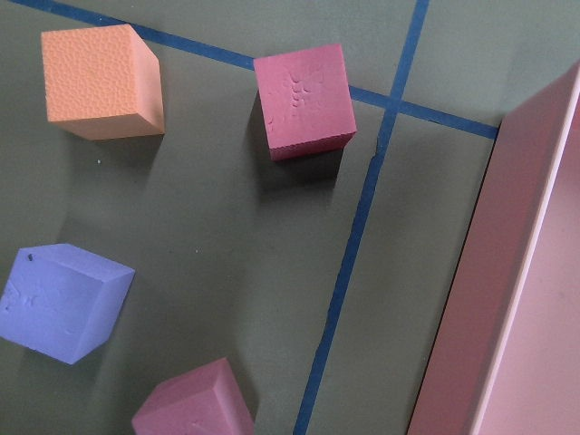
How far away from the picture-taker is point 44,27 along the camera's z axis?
1.103ft

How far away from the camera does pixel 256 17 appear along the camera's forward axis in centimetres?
33.8

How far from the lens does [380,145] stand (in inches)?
13.31

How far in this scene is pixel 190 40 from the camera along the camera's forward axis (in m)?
0.337

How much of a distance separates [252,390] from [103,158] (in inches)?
8.70

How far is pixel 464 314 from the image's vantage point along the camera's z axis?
0.296m

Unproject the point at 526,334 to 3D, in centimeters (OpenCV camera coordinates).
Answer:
(18.9, 9.5, 33.5)

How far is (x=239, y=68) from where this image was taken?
33.8 cm

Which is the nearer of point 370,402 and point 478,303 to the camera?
point 478,303

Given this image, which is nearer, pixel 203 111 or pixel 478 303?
pixel 478 303

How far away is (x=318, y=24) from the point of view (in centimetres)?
33.9

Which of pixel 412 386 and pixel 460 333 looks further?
pixel 412 386

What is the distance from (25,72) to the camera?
1.101ft

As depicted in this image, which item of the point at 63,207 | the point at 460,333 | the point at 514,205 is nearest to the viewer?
the point at 514,205

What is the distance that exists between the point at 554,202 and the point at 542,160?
0.106m

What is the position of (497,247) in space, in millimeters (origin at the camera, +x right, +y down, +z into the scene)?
(136, 21, 278)

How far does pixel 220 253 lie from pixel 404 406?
19.2 cm

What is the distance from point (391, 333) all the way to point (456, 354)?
0.058 m

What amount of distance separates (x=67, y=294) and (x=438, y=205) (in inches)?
11.02

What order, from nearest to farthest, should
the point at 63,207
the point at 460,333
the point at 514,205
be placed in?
the point at 514,205
the point at 460,333
the point at 63,207

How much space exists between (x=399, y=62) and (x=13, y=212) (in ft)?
1.093

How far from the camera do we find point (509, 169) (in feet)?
0.973

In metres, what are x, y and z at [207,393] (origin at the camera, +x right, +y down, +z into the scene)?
(-0.055, 0.118, 0.279)
